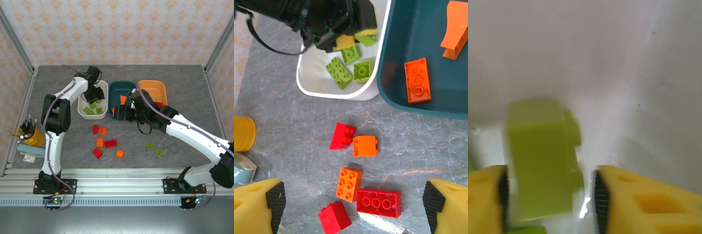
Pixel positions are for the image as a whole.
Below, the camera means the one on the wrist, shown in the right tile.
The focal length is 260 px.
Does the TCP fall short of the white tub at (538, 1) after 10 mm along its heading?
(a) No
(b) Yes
(b) Yes
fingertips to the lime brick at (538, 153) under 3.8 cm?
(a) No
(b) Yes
(b) Yes
